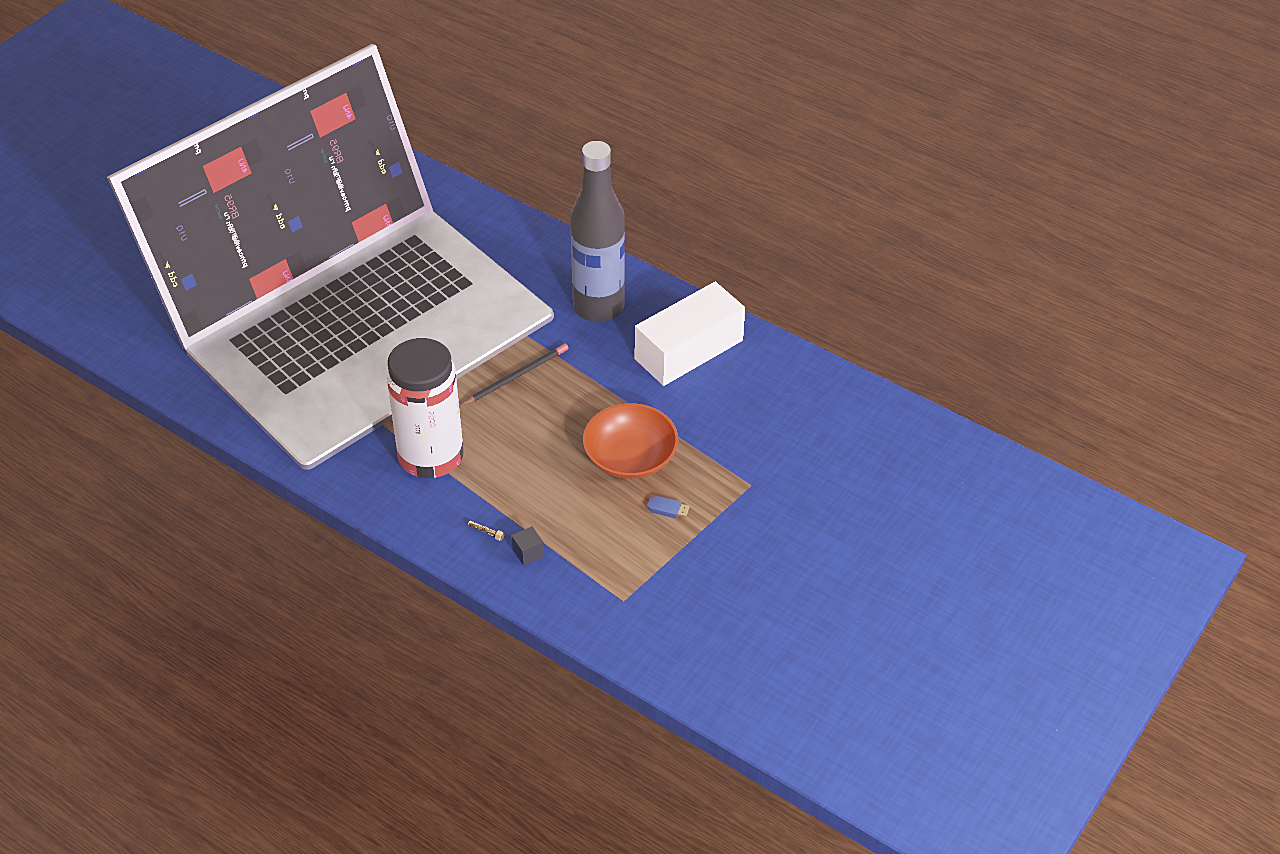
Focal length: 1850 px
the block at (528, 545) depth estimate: 6.2 feet
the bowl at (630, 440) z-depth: 6.6 feet
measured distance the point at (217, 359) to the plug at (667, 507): 1.8 feet
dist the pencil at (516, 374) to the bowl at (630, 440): 0.5 feet
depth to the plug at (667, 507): 6.4 feet
